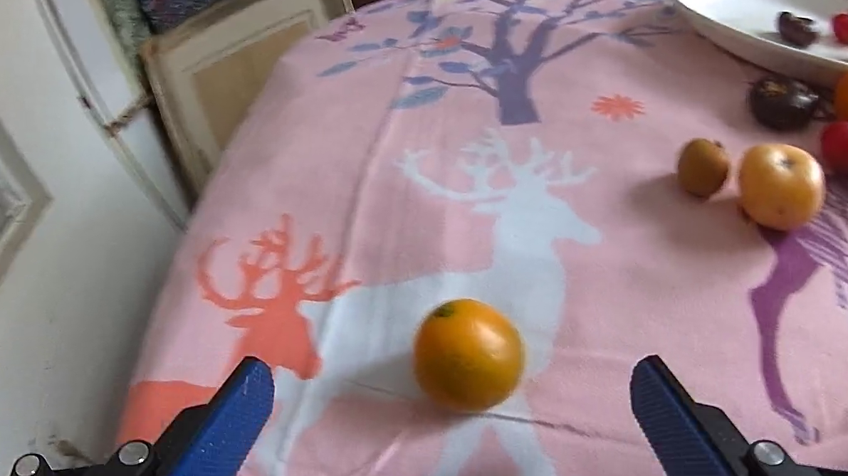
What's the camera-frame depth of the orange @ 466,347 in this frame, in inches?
About 5.1 in.
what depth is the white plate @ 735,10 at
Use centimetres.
About 30.8 cm.
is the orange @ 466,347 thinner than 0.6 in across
no
